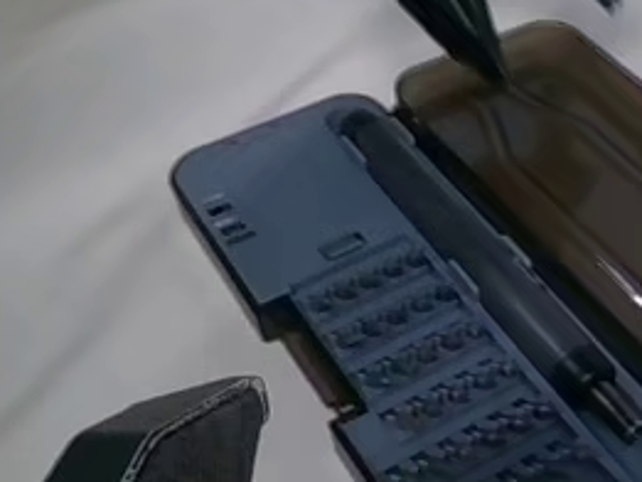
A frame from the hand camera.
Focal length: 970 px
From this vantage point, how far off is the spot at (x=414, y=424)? I'd estimate 25.1cm.
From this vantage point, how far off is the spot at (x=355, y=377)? I'd estimate 26.5cm.
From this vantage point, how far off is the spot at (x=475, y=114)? I'd estimate 34.5cm.
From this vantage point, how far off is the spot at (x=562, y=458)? I'd estimate 23.8cm.
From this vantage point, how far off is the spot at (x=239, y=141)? I'd estimate 34.2cm.
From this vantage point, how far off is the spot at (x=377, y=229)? I'd estimate 30.3cm.
